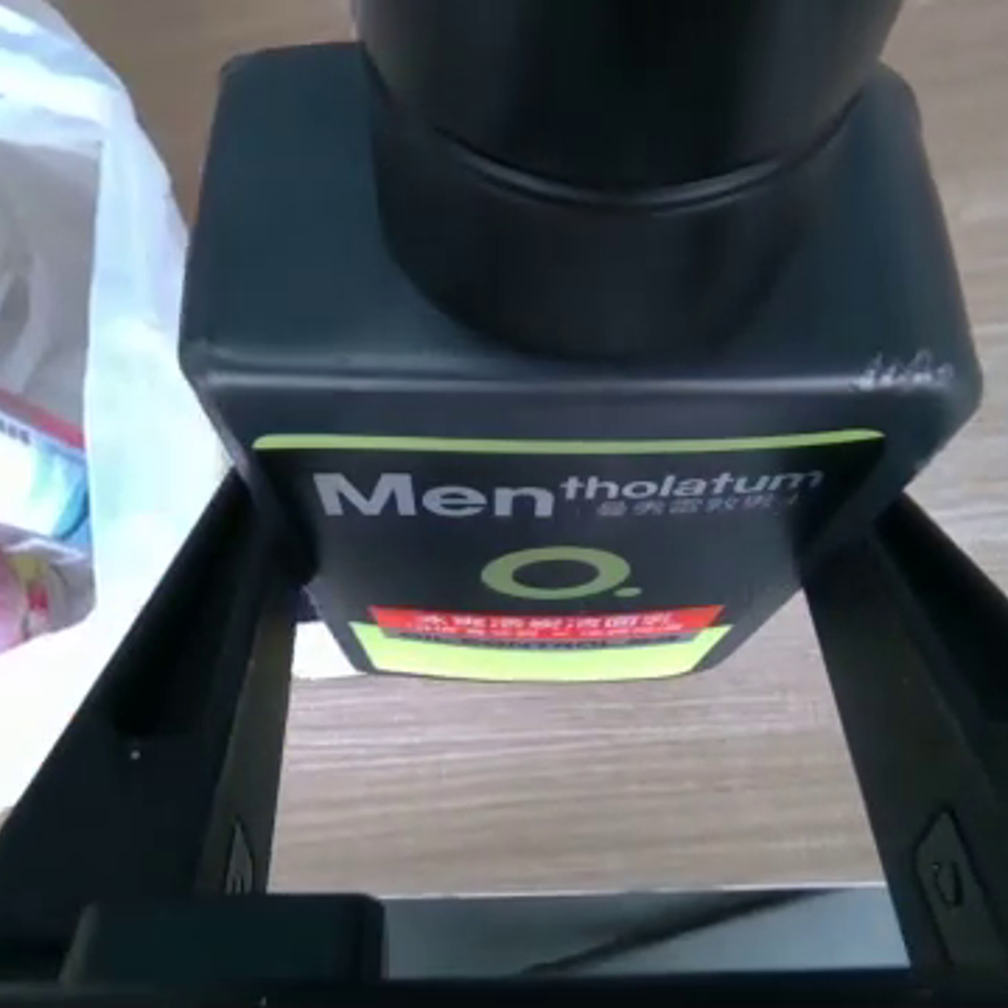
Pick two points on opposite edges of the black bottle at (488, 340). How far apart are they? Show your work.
Physical span ≈ 6.3 cm
Opposite edges: (183, 340), (967, 340)
Apparent span = 967 - 183 = 784 px
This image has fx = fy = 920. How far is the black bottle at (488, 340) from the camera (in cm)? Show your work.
Distance = focal length * physical span / apparent span = 920 * 6.3 / 784 = 7.4 cm
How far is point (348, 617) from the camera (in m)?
0.12
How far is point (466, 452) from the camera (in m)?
0.08
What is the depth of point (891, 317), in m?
0.07
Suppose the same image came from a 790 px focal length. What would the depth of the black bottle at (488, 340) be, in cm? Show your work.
Distance = focal length * physical span / apparent span = 790 * 6.3 / 784 = 6.3 cm
